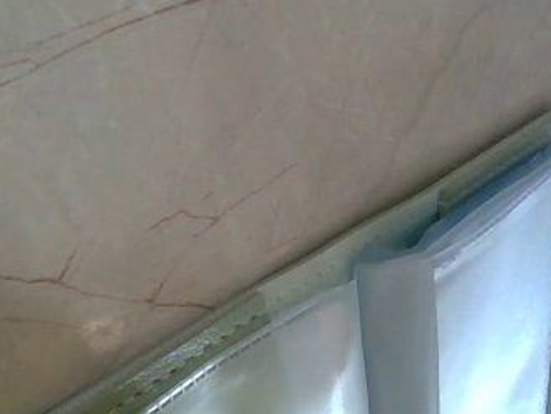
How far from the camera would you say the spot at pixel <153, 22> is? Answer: Approx. 7.7 centimeters
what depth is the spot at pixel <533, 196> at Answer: Approx. 13.5 centimeters
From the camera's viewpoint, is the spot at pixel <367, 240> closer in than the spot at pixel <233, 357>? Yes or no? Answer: No
